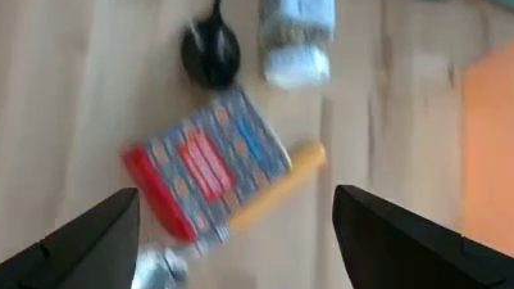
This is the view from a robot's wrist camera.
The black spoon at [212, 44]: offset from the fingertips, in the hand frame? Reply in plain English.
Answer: You'd move 0.8 cm to the left, 1.7 cm up and 18.7 cm forward.
